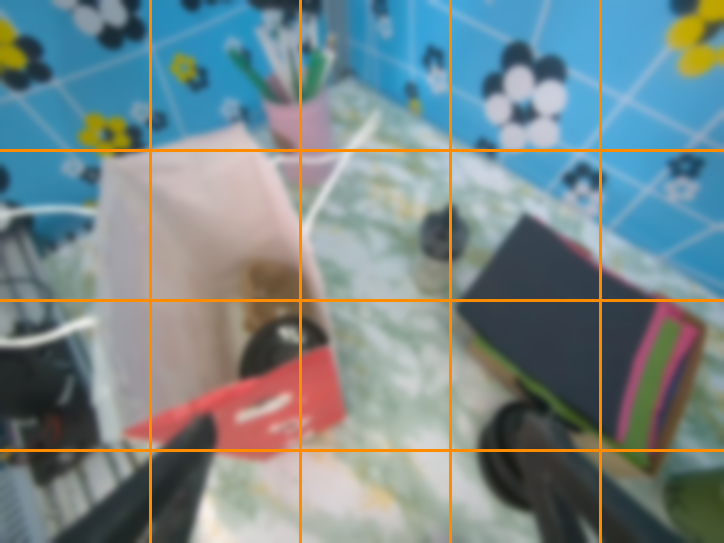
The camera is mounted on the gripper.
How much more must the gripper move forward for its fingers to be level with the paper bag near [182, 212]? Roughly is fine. 240mm.
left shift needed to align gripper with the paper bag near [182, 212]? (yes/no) Yes.
